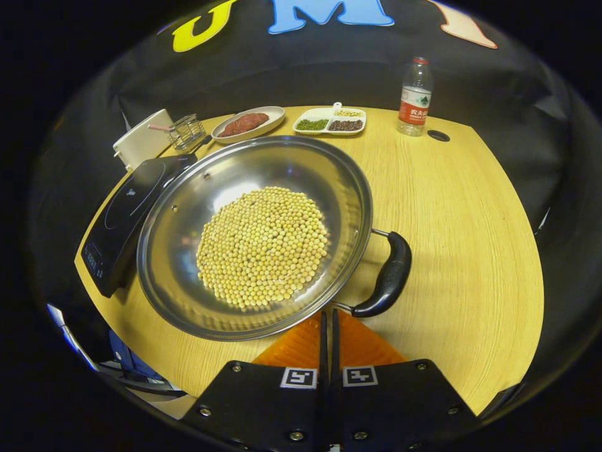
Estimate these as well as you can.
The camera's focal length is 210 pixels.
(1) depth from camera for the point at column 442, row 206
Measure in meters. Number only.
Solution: 0.232
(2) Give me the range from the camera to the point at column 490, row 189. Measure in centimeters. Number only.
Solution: 22.9
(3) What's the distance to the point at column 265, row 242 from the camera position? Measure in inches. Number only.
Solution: 8.9
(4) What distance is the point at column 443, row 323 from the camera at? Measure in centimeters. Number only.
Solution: 14.5
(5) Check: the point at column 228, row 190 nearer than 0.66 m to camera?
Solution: Yes
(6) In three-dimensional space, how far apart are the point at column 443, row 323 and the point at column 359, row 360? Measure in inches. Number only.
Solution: 5.6
